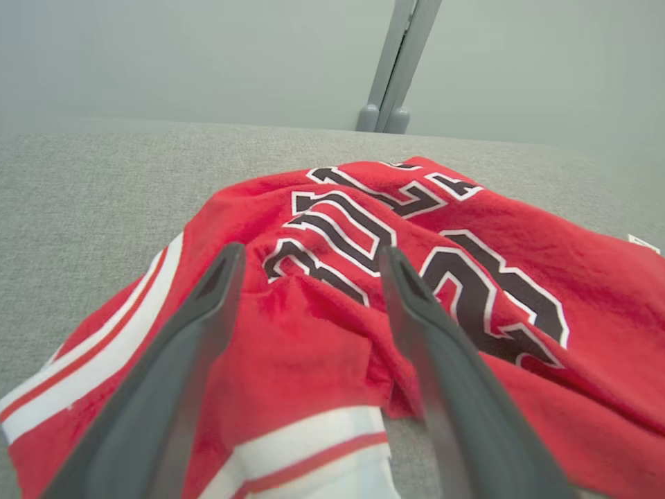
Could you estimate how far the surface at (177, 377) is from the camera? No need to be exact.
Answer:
About 64 millimetres
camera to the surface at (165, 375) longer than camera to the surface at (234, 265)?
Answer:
Nope
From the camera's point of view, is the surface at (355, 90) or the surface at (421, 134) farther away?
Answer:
The surface at (421, 134)
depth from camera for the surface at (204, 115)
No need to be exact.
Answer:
About 617 millimetres
